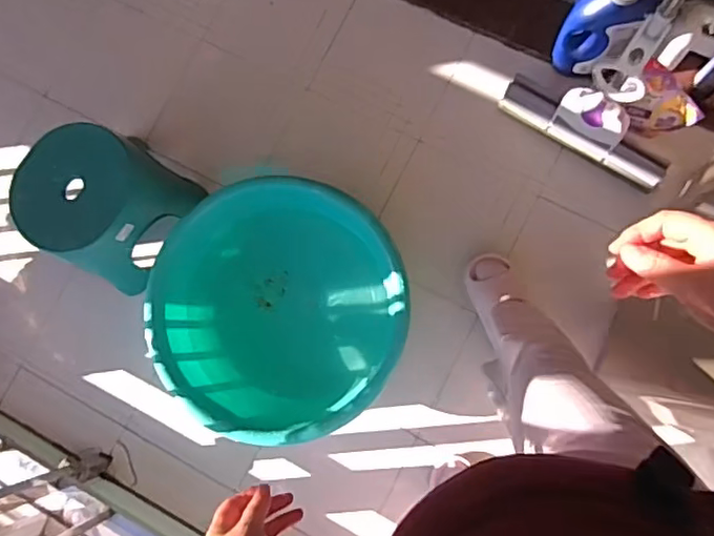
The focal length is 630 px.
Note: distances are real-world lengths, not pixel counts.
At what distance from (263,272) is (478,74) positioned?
0.671 m

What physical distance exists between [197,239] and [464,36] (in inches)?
30.36

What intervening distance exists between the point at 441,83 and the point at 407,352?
631mm

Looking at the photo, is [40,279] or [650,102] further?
[40,279]

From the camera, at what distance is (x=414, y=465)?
1.366 metres

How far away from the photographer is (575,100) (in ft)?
4.181

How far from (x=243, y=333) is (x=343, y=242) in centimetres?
31.9

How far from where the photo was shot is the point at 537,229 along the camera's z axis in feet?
4.702

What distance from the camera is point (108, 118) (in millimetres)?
1590

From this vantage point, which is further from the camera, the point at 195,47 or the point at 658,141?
the point at 195,47

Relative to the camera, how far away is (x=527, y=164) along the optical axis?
1.418 meters

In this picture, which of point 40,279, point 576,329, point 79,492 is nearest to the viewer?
point 79,492

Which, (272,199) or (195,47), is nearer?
(272,199)

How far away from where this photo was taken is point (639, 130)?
138.9 centimetres

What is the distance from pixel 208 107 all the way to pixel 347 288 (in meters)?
0.573

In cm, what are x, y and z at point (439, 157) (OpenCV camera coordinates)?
(19.2, -25.9, 146.0)

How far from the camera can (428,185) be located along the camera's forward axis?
1.468 m

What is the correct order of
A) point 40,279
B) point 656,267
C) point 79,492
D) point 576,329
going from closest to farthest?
point 656,267, point 79,492, point 576,329, point 40,279

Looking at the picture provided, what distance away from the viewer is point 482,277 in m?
1.318

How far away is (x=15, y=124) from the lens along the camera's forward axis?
5.297ft

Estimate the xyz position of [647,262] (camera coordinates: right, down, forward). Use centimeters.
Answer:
(20.5, -0.4, 44.1)

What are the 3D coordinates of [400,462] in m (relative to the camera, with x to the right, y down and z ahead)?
(0.096, 0.428, 1.376)

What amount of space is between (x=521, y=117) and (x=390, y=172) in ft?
1.050
